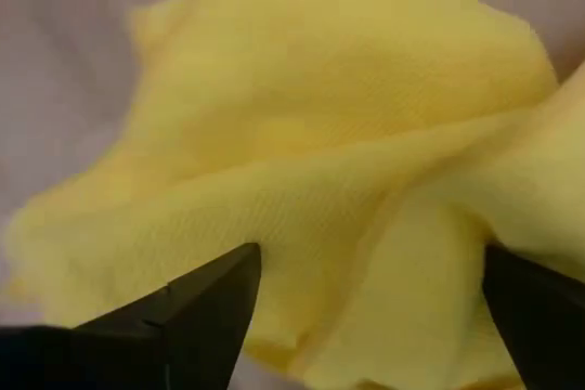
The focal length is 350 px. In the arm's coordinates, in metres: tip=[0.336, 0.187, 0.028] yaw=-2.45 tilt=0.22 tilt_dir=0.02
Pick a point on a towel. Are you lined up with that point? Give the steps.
Towel: pixel (359, 134)
Where the gripper would land: (376, 257)
Error right in the picture ≈ -0.007 m
Error up in the picture ≈ 0.037 m
Picture right, in the arm's axes = (cos(yaw), sin(yaw)) = (cos(-2.45), sin(-2.45)) = (-0.770, -0.638)
Picture up, in the arm's axes = (-sin(yaw), cos(yaw)) = (0.638, -0.770)
Move = error right × picture right + error up × picture up = -0.007 × (-0.770, -0.638) + 0.037 × (0.638, -0.770) = (0.029, -0.024) m
Goal = tip + move = (0.336, 0.187) + (0.029, -0.024) = (0.365, 0.163) m
Length of the move = √(0.029² + (-0.024)²) = 0.038 m
Lined up (within 0.02 m)? 0.038 ≥ 0.02, so no
